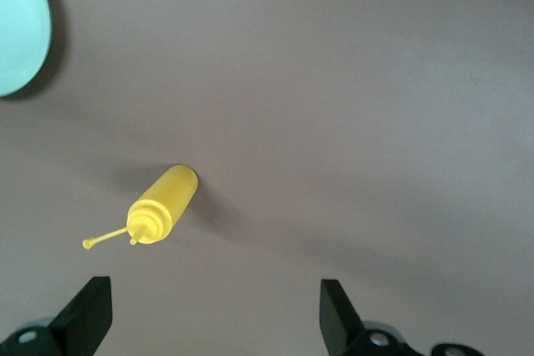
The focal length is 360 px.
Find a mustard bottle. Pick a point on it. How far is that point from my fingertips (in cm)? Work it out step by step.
Where the fingertips would meet: pixel (218, 286), depth ≈ 16.4 cm
Mustard bottle: pixel (162, 203), depth ≈ 36.3 cm
Ahead = object depth - fingertip depth = 36.3 - 16.4 = 19.9 cm
Right of the fingertips ≈ -7.1 cm
Down from the fingertips ≈ -1.2 cm
Total distance = √(ahead² + right² + down²) = √(19.9² + (-7.1)² + (-1.2)²) = 21.2 cm
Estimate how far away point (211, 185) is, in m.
0.49
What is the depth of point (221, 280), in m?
0.53
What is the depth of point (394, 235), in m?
0.49
